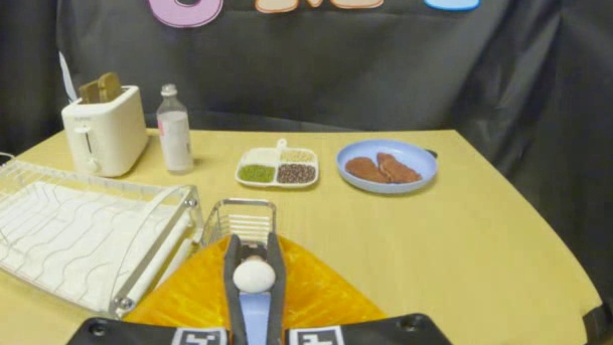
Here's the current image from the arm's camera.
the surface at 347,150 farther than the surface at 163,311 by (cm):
59.1
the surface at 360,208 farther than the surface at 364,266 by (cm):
11.3
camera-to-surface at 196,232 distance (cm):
46.3
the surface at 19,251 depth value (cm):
36.0
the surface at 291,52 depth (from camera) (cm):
81.2
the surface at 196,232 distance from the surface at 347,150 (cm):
36.0
